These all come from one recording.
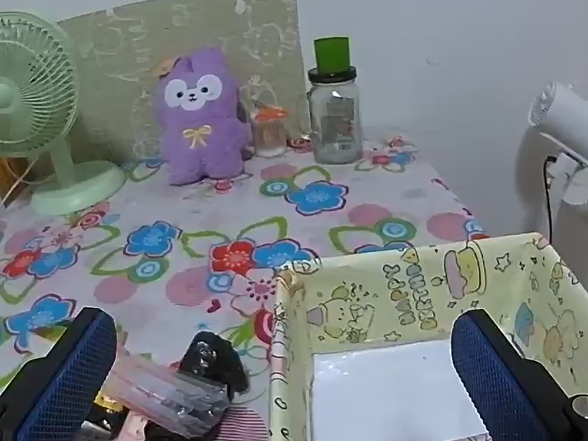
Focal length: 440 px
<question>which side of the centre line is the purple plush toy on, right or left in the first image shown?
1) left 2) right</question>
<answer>1)</answer>
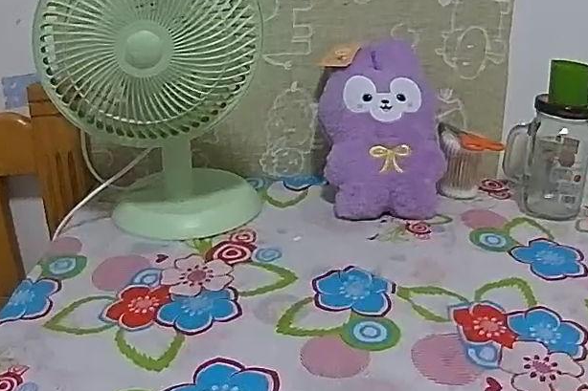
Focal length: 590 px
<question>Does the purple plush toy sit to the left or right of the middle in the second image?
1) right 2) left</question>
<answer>1)</answer>
